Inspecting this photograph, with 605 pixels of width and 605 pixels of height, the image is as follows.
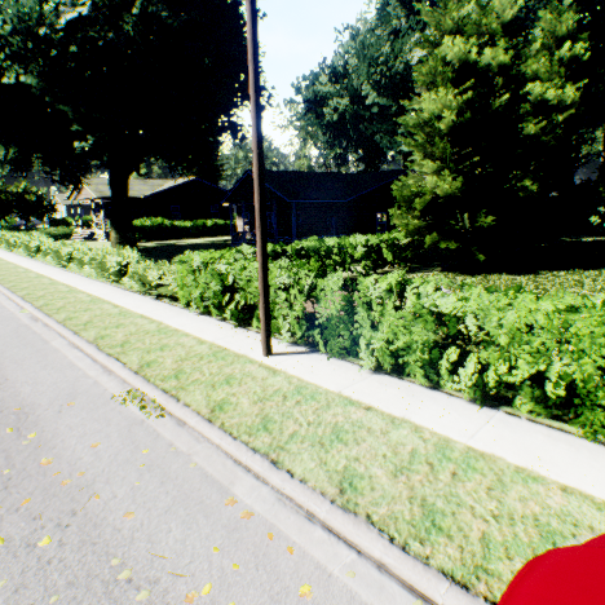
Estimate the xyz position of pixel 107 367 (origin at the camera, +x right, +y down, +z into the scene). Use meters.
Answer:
(-3.94, 1.28, 8.90)

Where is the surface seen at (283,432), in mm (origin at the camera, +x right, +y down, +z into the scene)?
(-235, 1757, 5905)

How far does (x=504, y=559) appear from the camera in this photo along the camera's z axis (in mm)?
3702

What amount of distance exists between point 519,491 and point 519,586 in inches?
84.4

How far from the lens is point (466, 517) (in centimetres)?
419

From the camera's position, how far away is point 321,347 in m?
8.66

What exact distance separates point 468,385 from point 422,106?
577 inches

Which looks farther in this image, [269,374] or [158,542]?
[269,374]

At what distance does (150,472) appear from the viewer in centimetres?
541

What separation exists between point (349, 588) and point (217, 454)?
8.37 feet

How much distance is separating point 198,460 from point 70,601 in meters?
1.96

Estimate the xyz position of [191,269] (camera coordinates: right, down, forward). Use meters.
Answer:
(-3.22, -1.03, 12.41)

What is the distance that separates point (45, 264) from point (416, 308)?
25.4m

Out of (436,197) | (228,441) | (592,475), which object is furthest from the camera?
(436,197)

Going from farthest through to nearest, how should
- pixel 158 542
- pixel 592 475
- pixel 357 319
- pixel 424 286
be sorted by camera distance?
pixel 357 319 → pixel 424 286 → pixel 592 475 → pixel 158 542

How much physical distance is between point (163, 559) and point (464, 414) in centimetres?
423

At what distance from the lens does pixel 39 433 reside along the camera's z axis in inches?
255

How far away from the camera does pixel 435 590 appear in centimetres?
350

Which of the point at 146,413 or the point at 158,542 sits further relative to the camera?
the point at 146,413

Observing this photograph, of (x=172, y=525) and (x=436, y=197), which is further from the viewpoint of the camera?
(x=436, y=197)

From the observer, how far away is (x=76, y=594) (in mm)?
3845

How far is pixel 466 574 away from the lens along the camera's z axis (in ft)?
11.8

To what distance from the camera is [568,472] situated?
4736 mm
